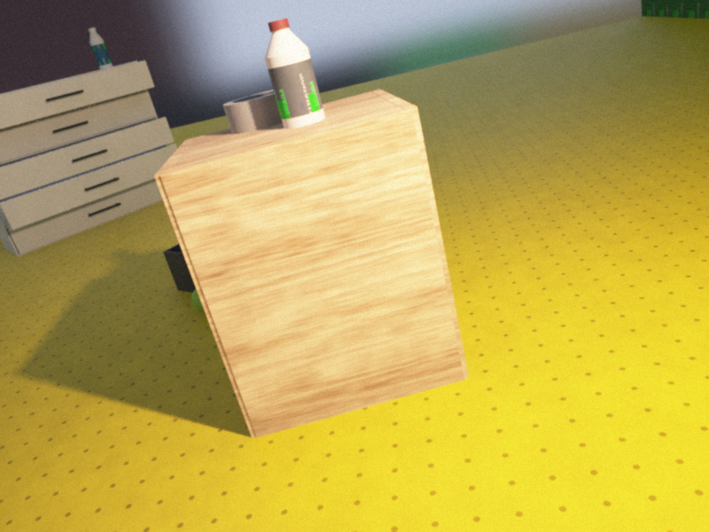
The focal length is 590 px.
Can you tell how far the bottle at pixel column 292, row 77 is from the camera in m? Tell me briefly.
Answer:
It's about 0.87 metres away.
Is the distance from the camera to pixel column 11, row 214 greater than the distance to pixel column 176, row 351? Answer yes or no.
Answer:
Yes.
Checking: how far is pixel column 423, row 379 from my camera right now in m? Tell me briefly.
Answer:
0.96 metres, roughly.
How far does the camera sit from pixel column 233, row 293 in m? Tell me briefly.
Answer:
0.87 metres, roughly.
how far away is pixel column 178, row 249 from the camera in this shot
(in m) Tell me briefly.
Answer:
1.66 metres, roughly.
